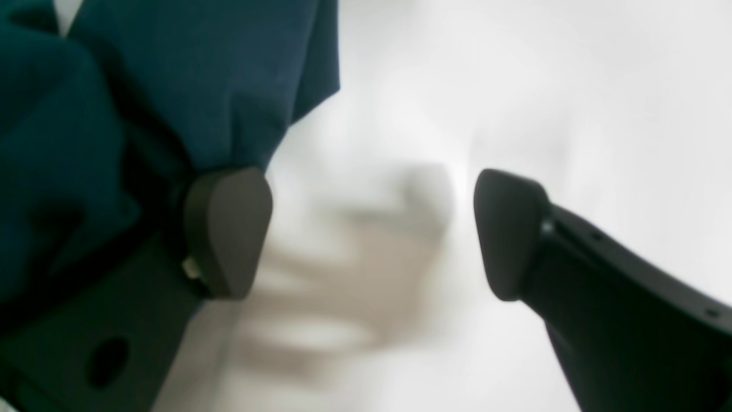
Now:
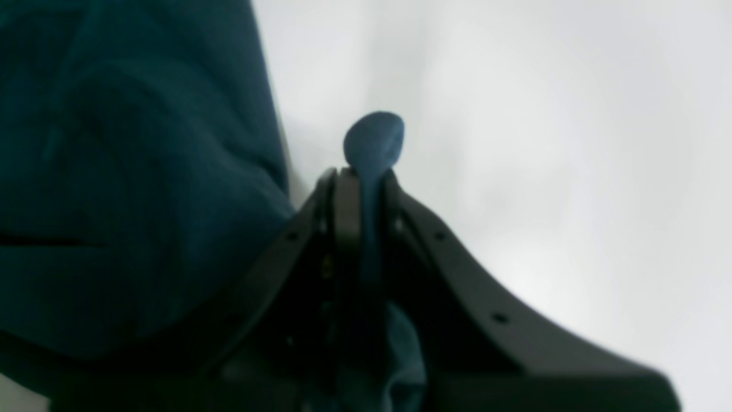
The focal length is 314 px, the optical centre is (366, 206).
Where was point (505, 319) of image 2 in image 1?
on the gripper
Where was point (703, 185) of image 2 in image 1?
out of view
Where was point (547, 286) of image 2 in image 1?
[441, 69]
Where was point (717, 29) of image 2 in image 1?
out of view
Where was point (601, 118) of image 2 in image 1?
out of view
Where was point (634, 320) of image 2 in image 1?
[560, 100]
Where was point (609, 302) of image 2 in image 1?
[526, 80]
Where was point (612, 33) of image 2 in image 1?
out of view
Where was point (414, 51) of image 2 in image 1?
out of view
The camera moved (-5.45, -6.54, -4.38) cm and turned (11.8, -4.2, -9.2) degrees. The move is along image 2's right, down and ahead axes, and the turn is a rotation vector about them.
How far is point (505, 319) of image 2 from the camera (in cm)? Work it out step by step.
Match in image 1: it moves with the camera, so can't triangulate
Depth ≈ 5.9 cm
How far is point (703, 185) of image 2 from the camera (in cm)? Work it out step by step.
Match in image 1: out of view, so can't triangulate
Depth ≈ 17.4 cm
